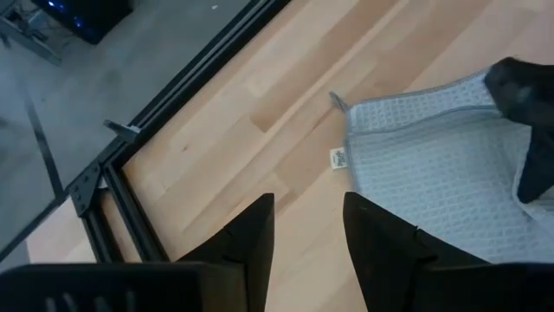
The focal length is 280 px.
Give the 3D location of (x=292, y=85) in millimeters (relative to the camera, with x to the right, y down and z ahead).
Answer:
(17, -98, 372)

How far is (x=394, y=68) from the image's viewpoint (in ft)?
1.079

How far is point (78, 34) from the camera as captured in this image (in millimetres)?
2289

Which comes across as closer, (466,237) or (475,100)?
(466,237)

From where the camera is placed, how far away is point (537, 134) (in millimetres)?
194

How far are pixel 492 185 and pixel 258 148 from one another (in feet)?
0.795

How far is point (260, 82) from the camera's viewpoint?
15.45 inches

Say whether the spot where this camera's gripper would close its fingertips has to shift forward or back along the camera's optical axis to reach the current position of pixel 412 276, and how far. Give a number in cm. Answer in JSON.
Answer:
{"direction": "back", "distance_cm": 5.0}

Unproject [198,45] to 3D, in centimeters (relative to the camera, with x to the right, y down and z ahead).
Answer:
(-55.0, -77.1, 189.5)

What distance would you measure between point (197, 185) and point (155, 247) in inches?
3.46

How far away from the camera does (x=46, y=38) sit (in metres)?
2.549

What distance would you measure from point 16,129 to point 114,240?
9.168 feet

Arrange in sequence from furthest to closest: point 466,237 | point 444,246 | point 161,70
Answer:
1. point 161,70
2. point 466,237
3. point 444,246

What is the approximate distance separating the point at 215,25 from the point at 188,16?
0.326m

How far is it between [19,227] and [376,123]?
2392 millimetres

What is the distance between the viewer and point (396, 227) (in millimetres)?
74

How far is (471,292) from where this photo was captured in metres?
0.044

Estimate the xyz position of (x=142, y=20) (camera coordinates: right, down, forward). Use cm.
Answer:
(-113.3, -114.4, 229.2)

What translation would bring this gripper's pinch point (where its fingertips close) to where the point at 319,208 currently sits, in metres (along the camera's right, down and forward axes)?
(0.032, 0.033, 0.186)

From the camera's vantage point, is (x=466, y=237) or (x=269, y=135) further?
(x=269, y=135)

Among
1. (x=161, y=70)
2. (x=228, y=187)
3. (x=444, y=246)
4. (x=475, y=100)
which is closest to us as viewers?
(x=444, y=246)

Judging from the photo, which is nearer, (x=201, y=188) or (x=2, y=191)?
(x=201, y=188)

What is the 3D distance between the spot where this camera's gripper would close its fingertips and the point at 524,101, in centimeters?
16.4

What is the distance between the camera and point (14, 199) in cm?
194.8

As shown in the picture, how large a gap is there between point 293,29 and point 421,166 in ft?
0.880

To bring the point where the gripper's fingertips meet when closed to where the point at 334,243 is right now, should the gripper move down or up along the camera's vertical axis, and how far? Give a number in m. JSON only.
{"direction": "down", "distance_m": 0.065}

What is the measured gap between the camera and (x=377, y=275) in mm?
75
